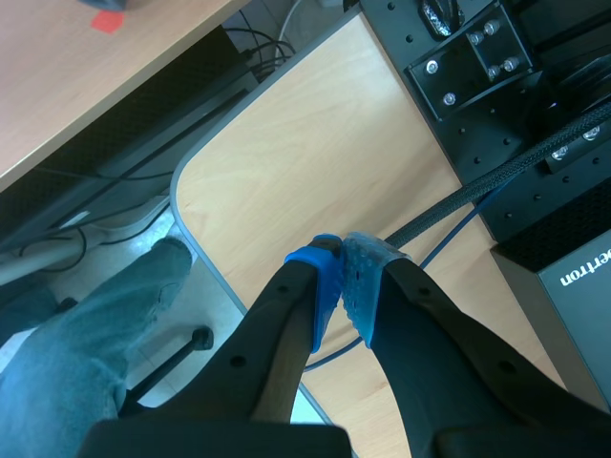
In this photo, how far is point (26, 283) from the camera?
100.7cm

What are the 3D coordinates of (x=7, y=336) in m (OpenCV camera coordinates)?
(-0.775, 0.257, 0.955)

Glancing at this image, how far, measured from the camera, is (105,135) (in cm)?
48.8

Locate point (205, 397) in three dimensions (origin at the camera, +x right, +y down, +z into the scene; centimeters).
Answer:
(-1.7, 2.7, 6.2)

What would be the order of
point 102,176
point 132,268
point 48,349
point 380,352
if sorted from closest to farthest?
point 380,352, point 102,176, point 48,349, point 132,268

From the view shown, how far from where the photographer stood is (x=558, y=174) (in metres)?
0.331

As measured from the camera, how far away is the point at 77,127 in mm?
352

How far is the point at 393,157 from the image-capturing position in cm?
34.0

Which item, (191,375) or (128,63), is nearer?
(128,63)

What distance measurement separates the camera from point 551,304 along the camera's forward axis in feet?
0.952

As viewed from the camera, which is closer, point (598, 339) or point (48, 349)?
point (598, 339)

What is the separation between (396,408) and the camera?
38.9 cm

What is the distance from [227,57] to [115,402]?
0.638 m

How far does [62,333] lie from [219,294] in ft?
1.546

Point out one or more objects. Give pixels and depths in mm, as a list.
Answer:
- trouser leg (87,334): 656 mm
- wooden board (287,162): 340 mm

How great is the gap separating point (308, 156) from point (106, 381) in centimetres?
56.8

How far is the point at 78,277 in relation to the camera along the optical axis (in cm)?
105.9

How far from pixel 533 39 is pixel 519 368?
0.270 m
